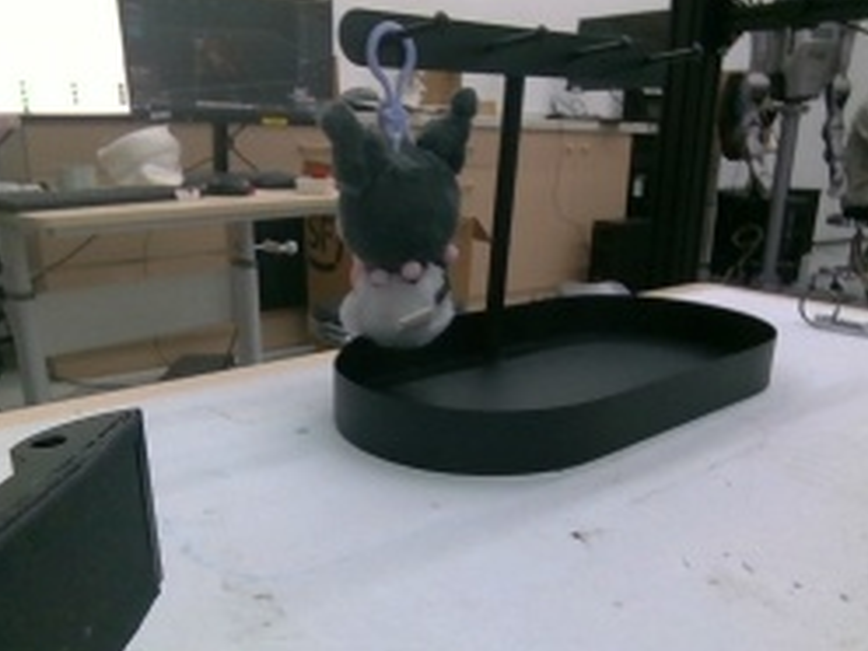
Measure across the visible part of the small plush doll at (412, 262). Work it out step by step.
Actual span ≈ 10.7 cm
Opposite edges: (401, 137), (420, 346)
Apparent span = sqrt((420 - 401)^2 + (346 - 137)^2) = 210 px
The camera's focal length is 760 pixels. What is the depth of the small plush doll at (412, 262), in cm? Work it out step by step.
Depth = focal length * actual span / apparent span = 760 * 10.7 / 210 = 38.7 cm
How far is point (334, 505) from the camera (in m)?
0.302
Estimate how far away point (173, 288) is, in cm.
191.1
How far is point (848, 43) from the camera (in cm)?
319.9
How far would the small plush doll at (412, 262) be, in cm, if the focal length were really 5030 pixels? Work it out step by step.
Depth = focal length * actual span / apparent span = 5030 * 10.7 / 210 = 256.3 cm
